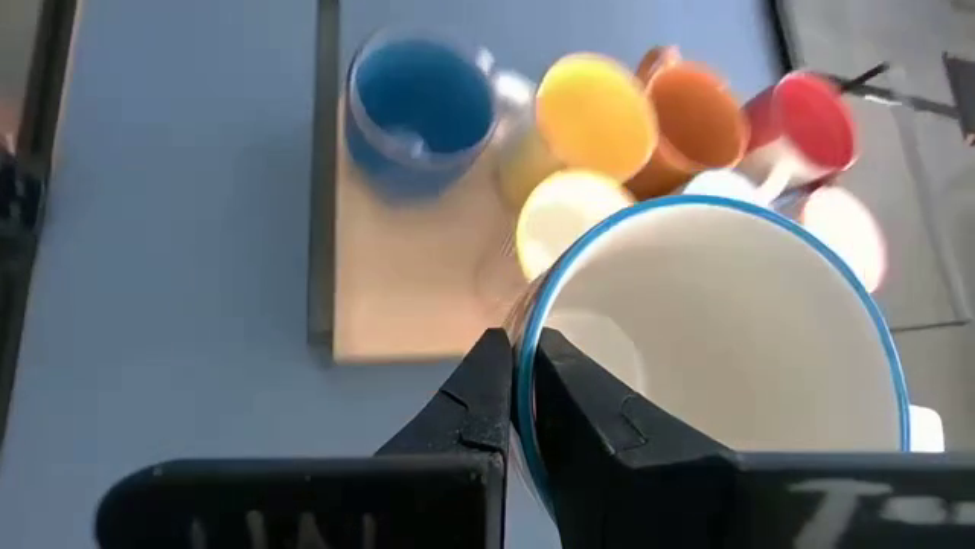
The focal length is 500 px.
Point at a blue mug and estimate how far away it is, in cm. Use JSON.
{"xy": [424, 104], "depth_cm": 32.5}
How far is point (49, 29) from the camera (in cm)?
37.1
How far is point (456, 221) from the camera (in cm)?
39.2
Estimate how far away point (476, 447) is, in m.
0.060
